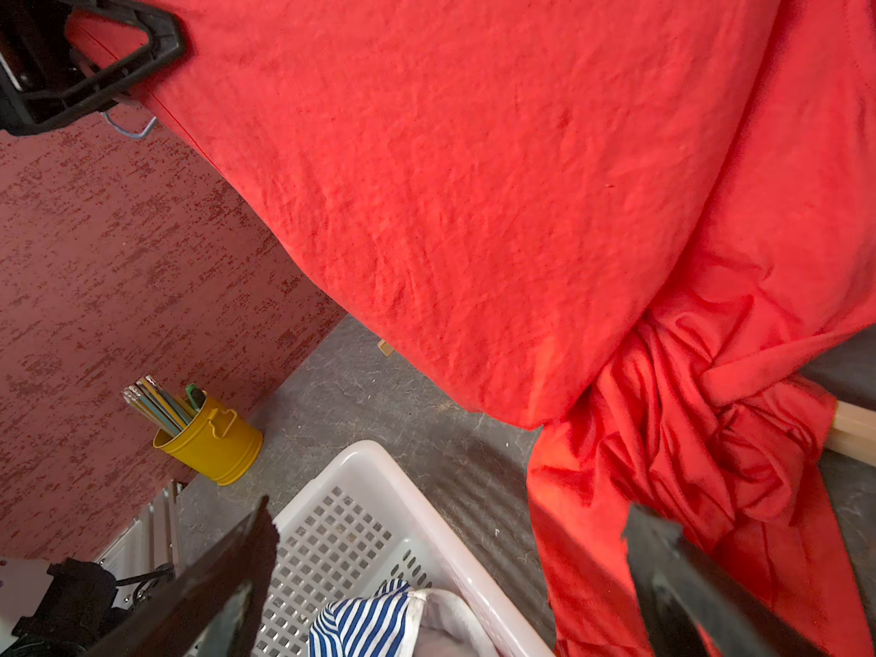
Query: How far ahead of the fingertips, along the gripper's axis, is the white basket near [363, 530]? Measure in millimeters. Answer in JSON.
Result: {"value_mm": 167}
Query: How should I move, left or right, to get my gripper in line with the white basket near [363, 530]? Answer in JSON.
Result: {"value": "left"}
